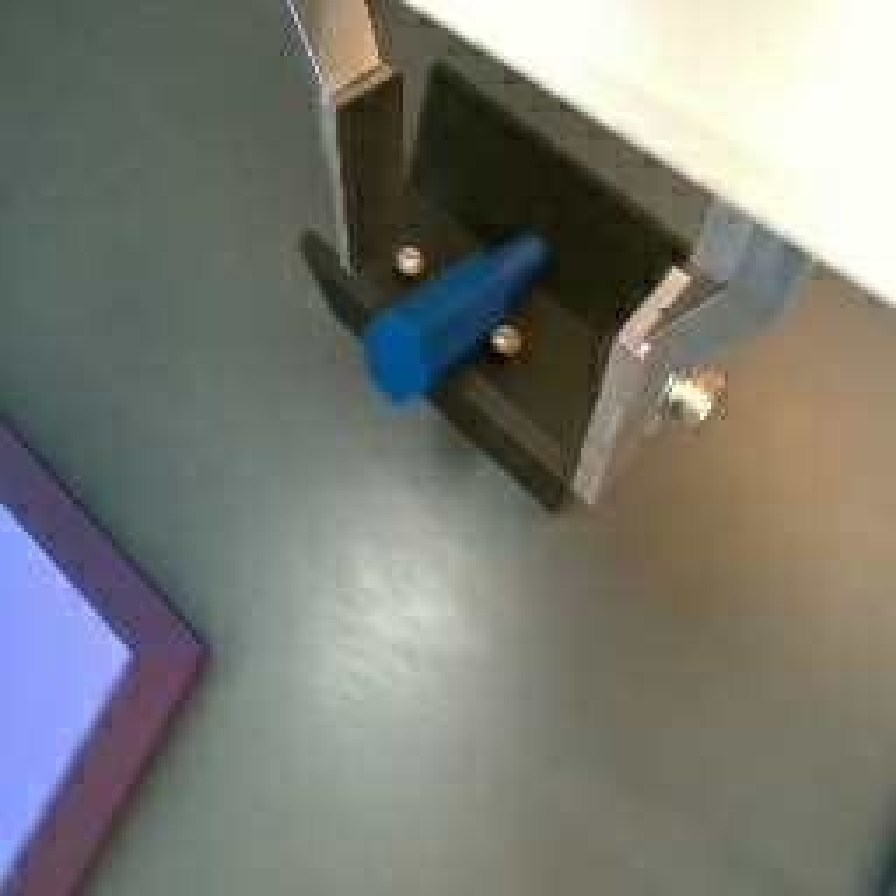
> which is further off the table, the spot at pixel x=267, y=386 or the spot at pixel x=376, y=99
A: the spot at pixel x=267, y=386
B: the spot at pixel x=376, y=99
B
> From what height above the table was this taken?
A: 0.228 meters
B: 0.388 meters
A
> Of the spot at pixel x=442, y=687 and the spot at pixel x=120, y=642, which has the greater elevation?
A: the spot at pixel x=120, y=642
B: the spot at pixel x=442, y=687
A
